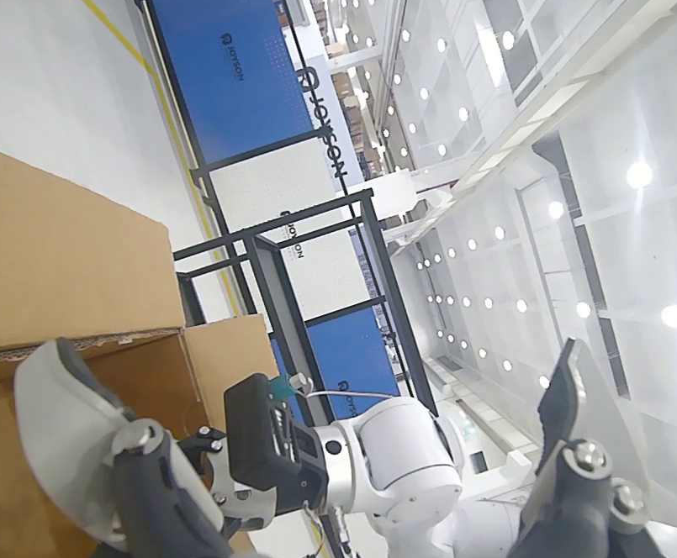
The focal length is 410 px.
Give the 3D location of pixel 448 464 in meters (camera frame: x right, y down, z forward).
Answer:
(0.096, 0.162, 0.331)

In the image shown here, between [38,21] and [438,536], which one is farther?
[38,21]

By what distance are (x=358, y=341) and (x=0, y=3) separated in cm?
270.1

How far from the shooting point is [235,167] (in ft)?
10.926

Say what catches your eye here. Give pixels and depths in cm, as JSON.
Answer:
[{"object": "box", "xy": [23, 244], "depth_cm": 25.7}]

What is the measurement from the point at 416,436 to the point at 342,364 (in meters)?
2.948

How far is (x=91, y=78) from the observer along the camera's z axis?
7.223 ft

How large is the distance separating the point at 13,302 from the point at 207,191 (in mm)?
3172

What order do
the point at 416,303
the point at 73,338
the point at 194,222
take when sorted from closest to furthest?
the point at 73,338, the point at 194,222, the point at 416,303

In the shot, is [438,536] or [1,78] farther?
[1,78]

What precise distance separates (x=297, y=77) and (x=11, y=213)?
3.387 meters

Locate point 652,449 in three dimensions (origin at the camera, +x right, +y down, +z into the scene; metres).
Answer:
(4.116, 2.201, 4.662)

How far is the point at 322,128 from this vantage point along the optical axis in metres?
3.328

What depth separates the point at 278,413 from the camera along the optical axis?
257 mm

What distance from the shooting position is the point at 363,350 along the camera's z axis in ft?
10.614

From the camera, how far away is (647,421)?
187.75 inches

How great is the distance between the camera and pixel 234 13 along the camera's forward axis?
129.39 inches

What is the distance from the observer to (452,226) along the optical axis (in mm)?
7051
